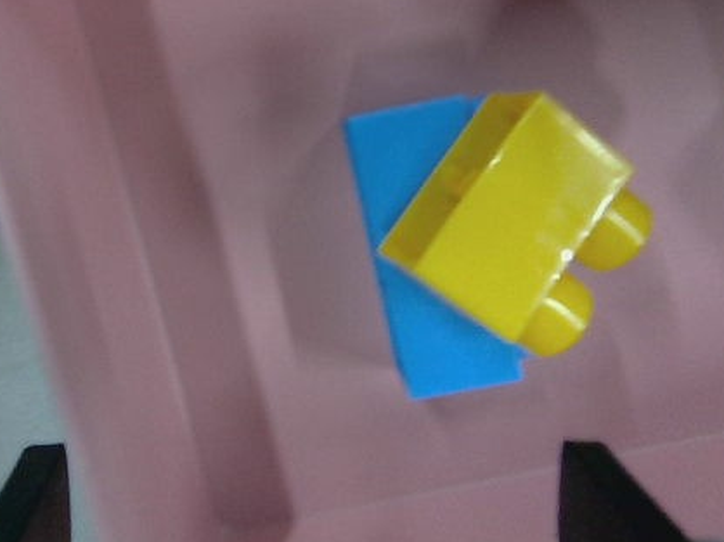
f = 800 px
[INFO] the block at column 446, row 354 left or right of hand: right
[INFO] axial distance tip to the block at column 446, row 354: 103 millimetres
